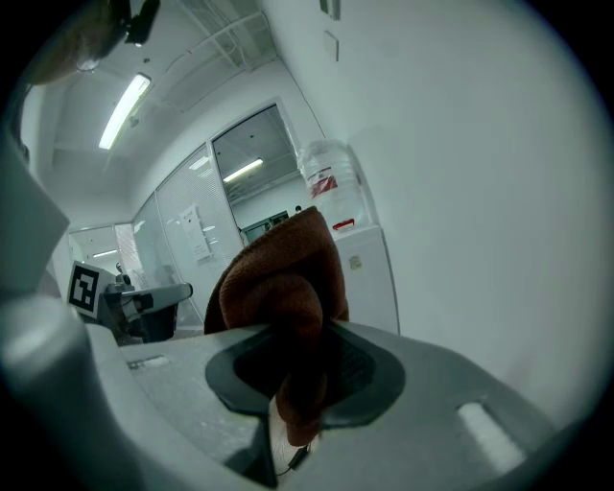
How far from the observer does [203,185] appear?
4.613 ft

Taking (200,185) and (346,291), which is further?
(200,185)

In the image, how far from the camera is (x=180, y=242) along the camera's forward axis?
62.61 inches

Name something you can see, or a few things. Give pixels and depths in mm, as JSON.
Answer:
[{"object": "cloth", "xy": [281, 272], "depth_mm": 96}]

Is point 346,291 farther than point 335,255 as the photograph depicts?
Yes

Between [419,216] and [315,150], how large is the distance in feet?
1.717

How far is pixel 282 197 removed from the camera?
4.738 meters

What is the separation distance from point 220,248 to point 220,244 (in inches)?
2.24

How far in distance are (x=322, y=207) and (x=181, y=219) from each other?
1.941m

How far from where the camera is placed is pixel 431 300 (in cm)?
33.7

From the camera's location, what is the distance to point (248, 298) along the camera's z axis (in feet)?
0.289

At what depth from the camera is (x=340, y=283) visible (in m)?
0.107

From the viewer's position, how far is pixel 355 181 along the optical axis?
2.027 ft

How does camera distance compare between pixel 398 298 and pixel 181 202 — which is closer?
pixel 398 298

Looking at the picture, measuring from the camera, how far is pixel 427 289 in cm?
35.0

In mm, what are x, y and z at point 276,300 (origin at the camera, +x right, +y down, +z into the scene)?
(-22, 35, 91)

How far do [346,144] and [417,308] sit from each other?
779 mm

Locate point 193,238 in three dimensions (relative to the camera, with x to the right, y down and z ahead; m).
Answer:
(-1.472, -0.110, 1.546)
